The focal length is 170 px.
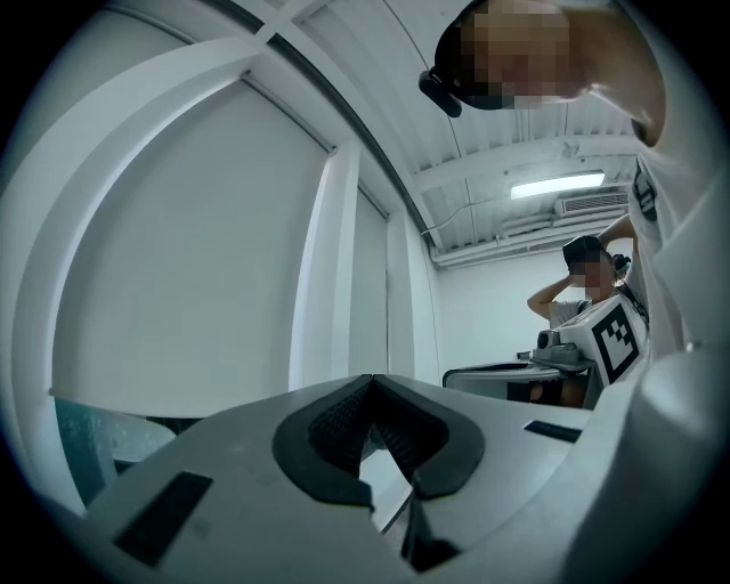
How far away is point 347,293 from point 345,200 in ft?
1.437

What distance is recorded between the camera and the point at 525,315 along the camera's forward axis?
6.162 feet

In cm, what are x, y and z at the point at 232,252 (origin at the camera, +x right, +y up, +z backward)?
(-42.8, 12.7, -46.9)

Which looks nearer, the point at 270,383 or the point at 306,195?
the point at 270,383

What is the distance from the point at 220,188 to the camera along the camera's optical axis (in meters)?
0.432

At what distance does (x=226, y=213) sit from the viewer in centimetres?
45.3

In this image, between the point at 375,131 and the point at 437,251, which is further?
the point at 437,251

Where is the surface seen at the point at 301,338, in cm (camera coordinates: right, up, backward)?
(-24.3, -17.8, -62.7)

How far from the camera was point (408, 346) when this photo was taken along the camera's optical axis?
1198 mm

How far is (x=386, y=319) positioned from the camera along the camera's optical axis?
1.318 meters

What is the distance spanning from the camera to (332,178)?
85.6 centimetres

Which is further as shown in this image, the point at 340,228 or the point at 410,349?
the point at 410,349

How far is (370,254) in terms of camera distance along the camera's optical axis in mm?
1253

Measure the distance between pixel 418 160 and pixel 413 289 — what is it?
118.9cm

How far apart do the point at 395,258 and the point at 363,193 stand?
24.09 inches

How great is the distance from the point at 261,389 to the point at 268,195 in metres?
0.731

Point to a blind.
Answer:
[194, 264]

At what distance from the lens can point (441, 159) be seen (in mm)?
1268
